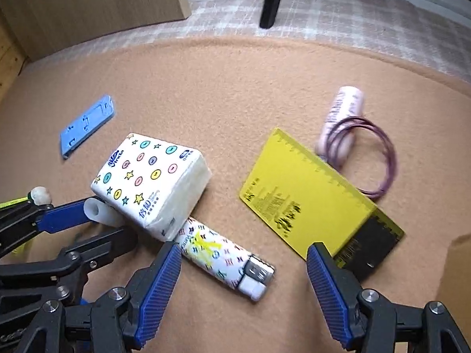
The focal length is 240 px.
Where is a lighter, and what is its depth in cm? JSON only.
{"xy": [225, 258], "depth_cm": 13.4}
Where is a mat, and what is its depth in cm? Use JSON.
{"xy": [241, 75], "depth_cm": 19.2}
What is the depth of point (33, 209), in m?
0.132
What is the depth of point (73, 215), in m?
0.151
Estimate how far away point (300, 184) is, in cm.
13.7
